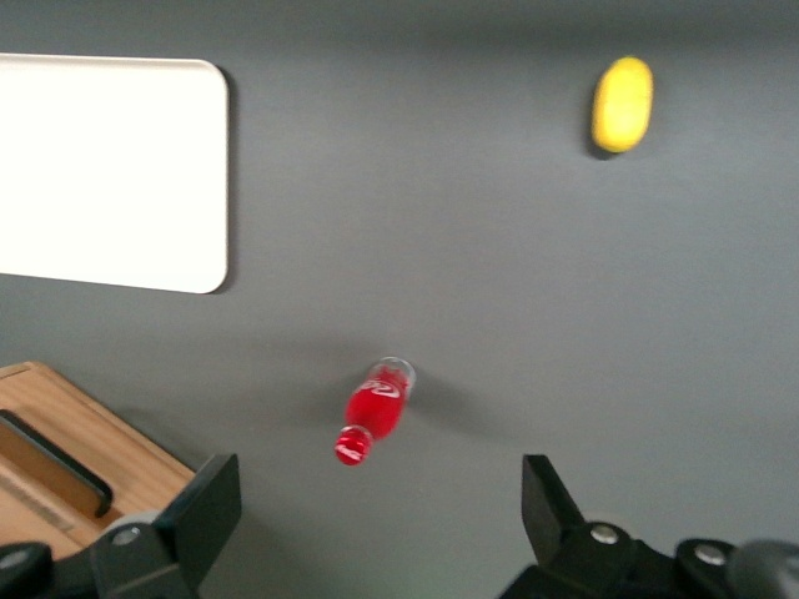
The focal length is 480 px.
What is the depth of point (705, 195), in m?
0.50
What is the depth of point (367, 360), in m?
0.58
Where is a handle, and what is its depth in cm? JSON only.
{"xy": [9, 418], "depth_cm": 52.3}
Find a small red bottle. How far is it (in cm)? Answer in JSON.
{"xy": [376, 404], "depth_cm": 45.8}
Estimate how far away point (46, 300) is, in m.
0.64
